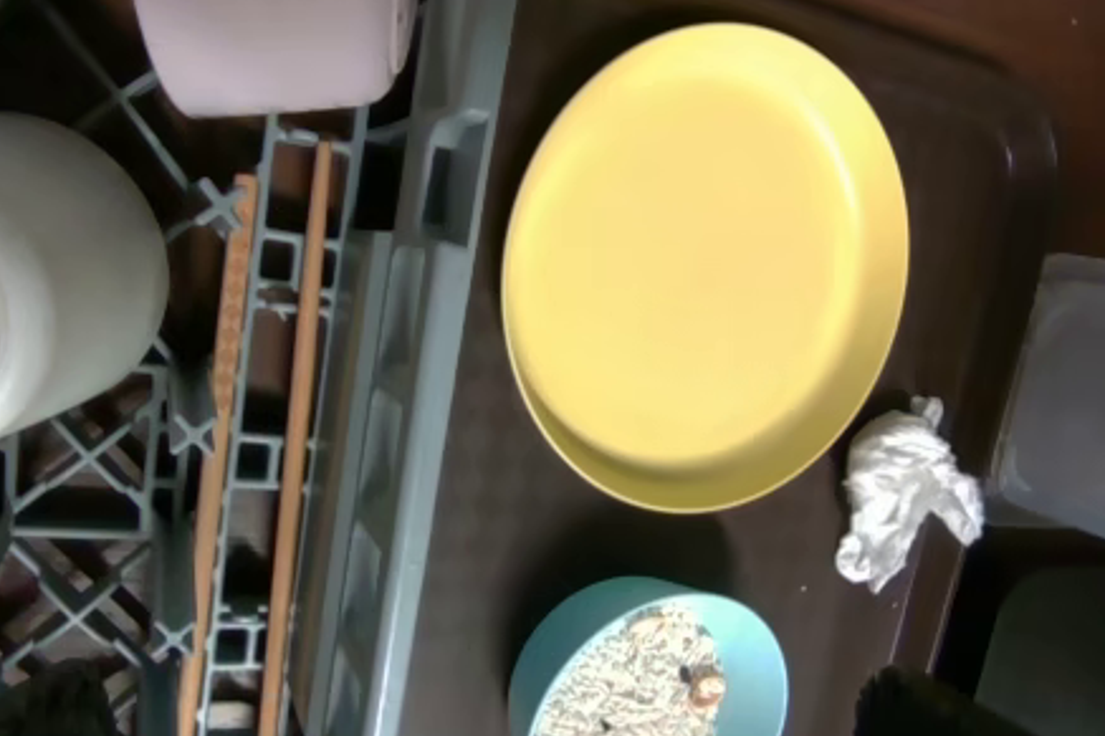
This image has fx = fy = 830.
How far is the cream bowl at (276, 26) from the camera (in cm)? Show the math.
Real size ≈ 5.5 cm
Opposite edges: (145, 41), (408, 41)
Size in pixels = 408 − 145 = 263 px
Distance = focal length × real size ÷ size in pixels = 830 × 5.5 ÷ 263 = 17.4 cm
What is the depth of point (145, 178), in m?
0.248
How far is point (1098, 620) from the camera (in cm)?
47.5
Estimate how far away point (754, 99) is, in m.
0.317
